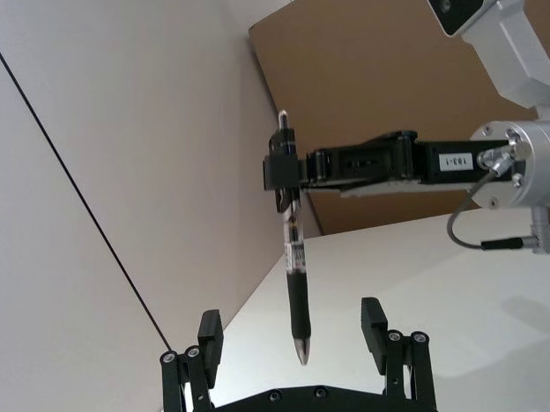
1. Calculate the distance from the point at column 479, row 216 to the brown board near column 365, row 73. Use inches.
around 14.7 inches
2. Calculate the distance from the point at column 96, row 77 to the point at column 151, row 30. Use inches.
around 6.4 inches
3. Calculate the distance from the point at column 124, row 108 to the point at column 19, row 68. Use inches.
around 5.4 inches
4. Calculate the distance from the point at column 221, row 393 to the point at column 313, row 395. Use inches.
around 15.3 inches
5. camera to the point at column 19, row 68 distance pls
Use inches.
around 16.1 inches
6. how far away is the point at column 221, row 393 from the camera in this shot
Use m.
around 0.465 meters
